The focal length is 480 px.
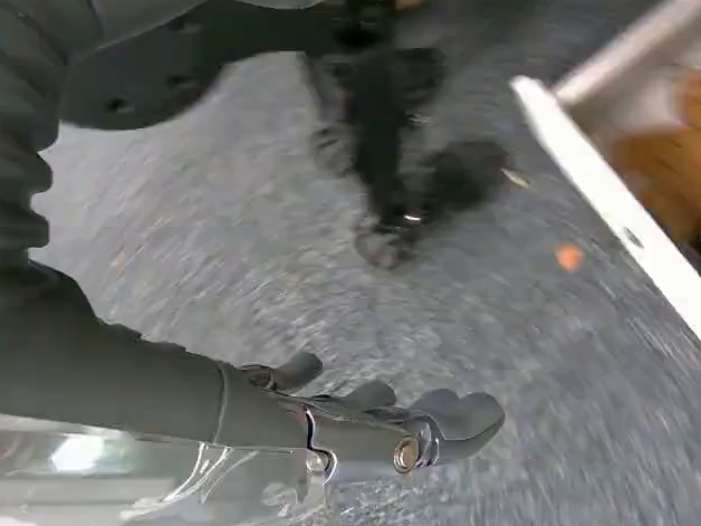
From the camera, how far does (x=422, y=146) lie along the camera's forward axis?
0.77m

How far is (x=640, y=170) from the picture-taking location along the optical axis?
1.714 feet

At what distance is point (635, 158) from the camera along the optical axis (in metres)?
0.53

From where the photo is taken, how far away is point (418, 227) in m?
0.75
